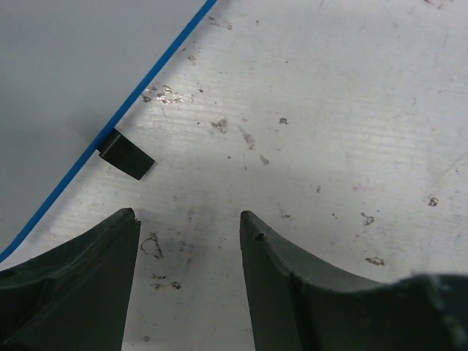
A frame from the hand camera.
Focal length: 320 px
### Relative to the gripper, is the blue strip on the left?
yep

### Relative to the gripper, is the whiteboard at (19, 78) on the left?
yep

